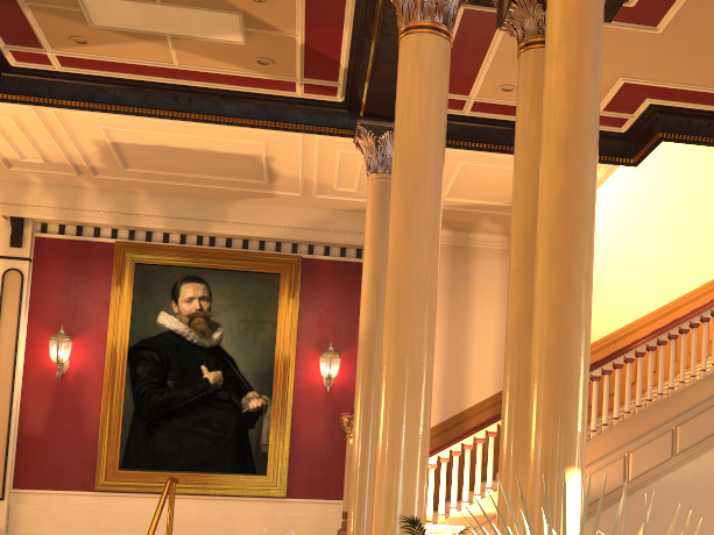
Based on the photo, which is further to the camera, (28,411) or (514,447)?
(28,411)

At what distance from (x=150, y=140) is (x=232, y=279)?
9.41 feet

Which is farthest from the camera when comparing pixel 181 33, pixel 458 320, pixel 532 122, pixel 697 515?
pixel 458 320

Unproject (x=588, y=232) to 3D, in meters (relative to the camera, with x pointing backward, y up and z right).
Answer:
(-5.95, 0.22, 1.36)

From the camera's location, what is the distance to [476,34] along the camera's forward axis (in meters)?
8.93

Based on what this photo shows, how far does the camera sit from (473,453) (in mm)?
14689

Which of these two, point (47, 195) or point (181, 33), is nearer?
point (181, 33)

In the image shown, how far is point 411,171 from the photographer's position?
22.4 ft

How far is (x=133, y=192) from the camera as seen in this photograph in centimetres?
1463

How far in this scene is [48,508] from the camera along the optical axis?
45.9 feet

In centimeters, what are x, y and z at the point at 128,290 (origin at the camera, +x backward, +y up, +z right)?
(-1469, -36, -311)

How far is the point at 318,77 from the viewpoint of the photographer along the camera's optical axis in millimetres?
10098

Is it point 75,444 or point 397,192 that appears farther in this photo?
point 75,444

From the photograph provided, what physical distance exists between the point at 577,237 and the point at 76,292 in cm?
1016

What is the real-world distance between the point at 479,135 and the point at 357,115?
4.64 ft

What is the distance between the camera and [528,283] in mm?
6701

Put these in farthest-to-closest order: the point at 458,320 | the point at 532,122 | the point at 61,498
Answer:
1. the point at 458,320
2. the point at 61,498
3. the point at 532,122

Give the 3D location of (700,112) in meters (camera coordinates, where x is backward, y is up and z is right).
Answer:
(-9.97, 1.55, 3.36)

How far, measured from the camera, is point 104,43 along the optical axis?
9.82m

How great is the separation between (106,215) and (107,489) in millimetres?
3701

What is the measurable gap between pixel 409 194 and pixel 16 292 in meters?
9.18

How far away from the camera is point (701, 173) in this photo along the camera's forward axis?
52.1ft

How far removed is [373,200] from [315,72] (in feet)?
4.21
